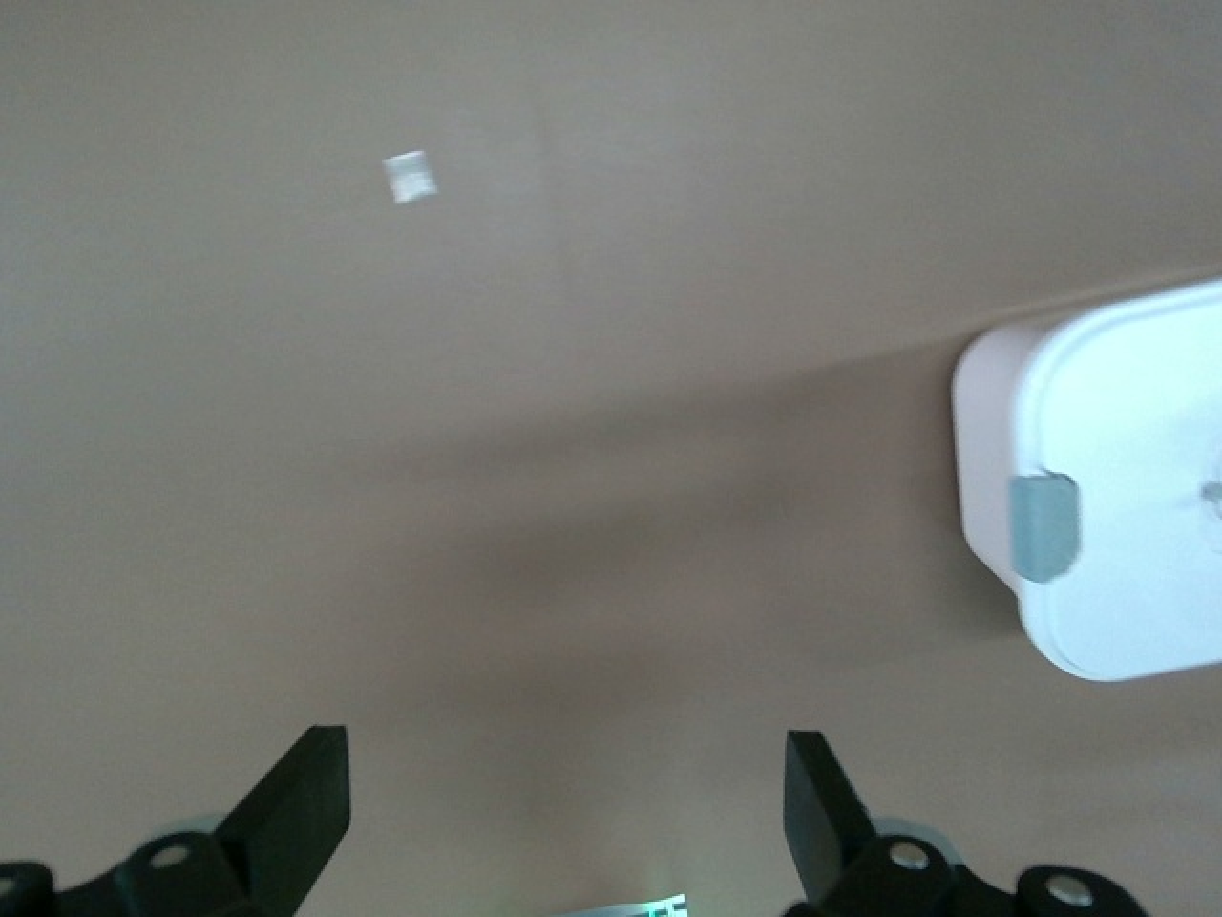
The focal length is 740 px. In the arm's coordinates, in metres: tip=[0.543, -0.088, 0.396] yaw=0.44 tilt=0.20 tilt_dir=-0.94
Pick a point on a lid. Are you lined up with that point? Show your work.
Lid: pixel (1117, 400)
Spot straight below the gripper: (581, 399)
Error right in the image ~ 0.303 m
Error up in the image ~ 0.020 m
Image right, in the arm's axes = (cos(yaw), sin(yaw)) = (cos(0.44), sin(0.44)) = (0.905, 0.426)
Image up, in the arm's axes = (-sin(yaw), cos(yaw)) = (-0.426, 0.905)
Move = error right * image right + error up * image up = 0.303 * (0.905, 0.426) + 0.020 * (-0.426, 0.905) = (0.266, 0.147) m
Goal = tip + move = (0.543, -0.088) + (0.266, 0.147) = (0.809, 0.059) m
Length of the move = sqrt(0.266**2 + 0.147**2) = 0.304 m
Lined up (within 0.02 m)? 0.304 >= 0.02, so no
